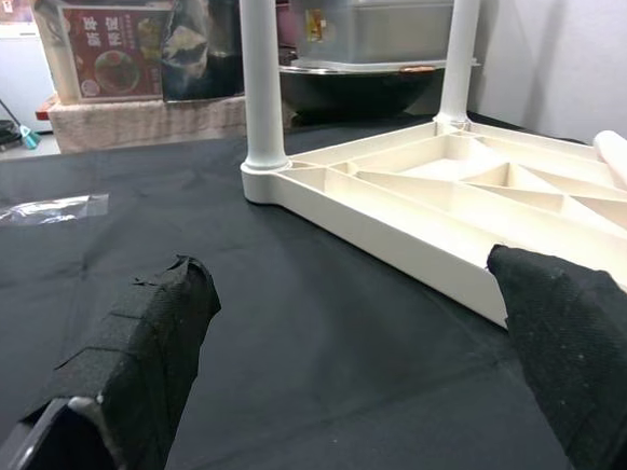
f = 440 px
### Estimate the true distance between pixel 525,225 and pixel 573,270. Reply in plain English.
About 31.5 cm apart.

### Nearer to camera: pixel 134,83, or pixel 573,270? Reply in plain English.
Pixel 573,270 is in front.

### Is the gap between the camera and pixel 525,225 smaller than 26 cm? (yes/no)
No.

